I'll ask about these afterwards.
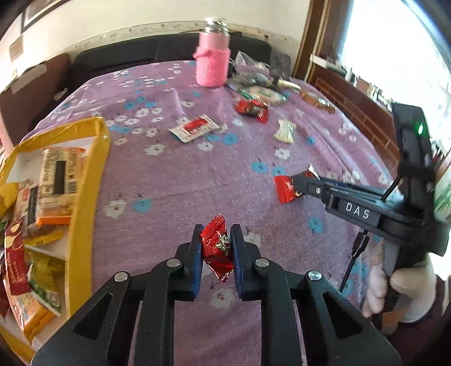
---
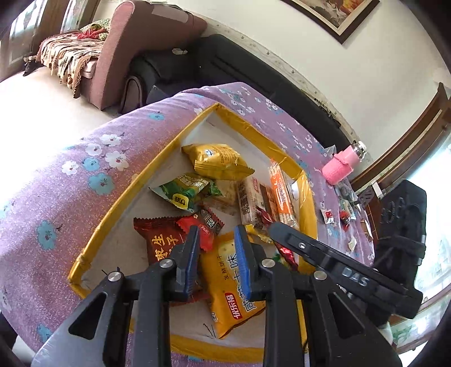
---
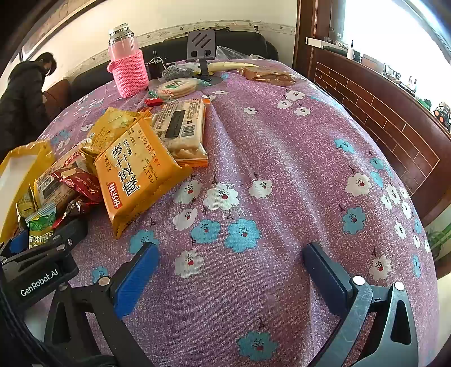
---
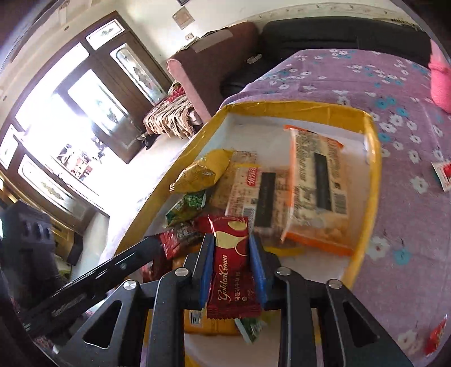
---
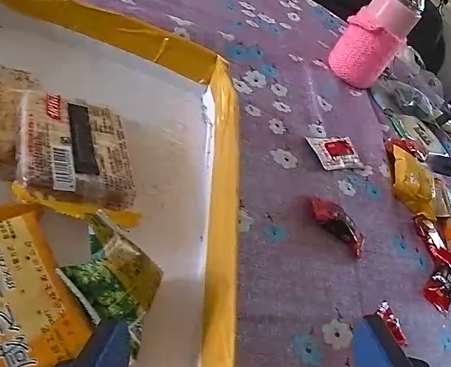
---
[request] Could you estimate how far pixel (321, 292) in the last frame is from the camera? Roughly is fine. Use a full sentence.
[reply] Pixel (321, 292) in the last frame has a depth from the camera of 265 mm.
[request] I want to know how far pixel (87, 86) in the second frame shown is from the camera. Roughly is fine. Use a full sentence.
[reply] The camera sees pixel (87, 86) in the second frame shown at a depth of 929 mm.
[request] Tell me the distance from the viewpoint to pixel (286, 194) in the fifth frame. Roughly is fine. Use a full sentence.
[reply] The estimated depth of pixel (286, 194) in the fifth frame from the camera is 316 mm.
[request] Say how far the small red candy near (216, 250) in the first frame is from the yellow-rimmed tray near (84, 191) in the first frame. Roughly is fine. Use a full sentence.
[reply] As the crow flies, the small red candy near (216, 250) in the first frame to the yellow-rimmed tray near (84, 191) in the first frame is 130 mm.
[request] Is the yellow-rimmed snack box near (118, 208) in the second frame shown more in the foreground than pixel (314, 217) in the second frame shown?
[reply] Yes.
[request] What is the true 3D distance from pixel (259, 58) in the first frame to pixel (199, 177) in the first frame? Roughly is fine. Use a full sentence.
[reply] Going straight from pixel (259, 58) in the first frame to pixel (199, 177) in the first frame covers 1456 mm.
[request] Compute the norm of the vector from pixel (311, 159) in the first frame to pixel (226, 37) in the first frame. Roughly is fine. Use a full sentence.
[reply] Measured point to point, pixel (311, 159) in the first frame and pixel (226, 37) in the first frame are 326 mm apart.
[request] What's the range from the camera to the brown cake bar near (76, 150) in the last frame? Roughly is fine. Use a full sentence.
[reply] The estimated depth of the brown cake bar near (76, 150) in the last frame from the camera is 211 mm.
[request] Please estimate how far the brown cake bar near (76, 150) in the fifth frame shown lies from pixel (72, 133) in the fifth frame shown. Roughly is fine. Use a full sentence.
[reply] The vector from the brown cake bar near (76, 150) in the fifth frame shown to pixel (72, 133) in the fifth frame shown has a length of 14 mm.
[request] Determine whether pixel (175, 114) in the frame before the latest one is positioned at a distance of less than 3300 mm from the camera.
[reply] Yes.
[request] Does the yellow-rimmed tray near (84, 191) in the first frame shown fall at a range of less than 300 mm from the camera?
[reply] Yes.
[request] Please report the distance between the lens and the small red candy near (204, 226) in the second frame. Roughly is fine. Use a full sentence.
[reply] Relative to the camera, the small red candy near (204, 226) in the second frame sits at a depth of 152 mm.
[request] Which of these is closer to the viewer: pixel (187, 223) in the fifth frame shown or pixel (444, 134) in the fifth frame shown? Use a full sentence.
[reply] Looking at pixel (187, 223) in the fifth frame shown and pixel (444, 134) in the fifth frame shown, the camera sits closer to pixel (187, 223) in the fifth frame shown.
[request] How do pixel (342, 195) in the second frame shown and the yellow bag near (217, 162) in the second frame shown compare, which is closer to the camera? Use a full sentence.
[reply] Of pixel (342, 195) in the second frame shown and the yellow bag near (217, 162) in the second frame shown, the lower depth value goes to the yellow bag near (217, 162) in the second frame shown.
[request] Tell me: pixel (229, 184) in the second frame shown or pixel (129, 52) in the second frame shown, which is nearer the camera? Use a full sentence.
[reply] Between pixel (229, 184) in the second frame shown and pixel (129, 52) in the second frame shown, the one more in the foreground is pixel (229, 184) in the second frame shown.
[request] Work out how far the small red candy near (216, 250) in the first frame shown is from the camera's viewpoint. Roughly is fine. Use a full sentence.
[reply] From the lens, the small red candy near (216, 250) in the first frame shown is about 99 mm away.
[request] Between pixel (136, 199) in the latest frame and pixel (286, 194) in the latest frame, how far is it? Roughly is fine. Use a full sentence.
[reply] The straight-line distance between pixel (286, 194) in the latest frame and pixel (136, 199) in the latest frame is 127 mm.
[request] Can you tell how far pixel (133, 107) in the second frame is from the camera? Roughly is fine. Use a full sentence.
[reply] Looking through the camera, pixel (133, 107) in the second frame is about 1122 mm away.
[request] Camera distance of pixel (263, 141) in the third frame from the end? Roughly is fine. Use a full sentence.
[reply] Pixel (263, 141) in the third frame from the end sits 166 mm from the camera.
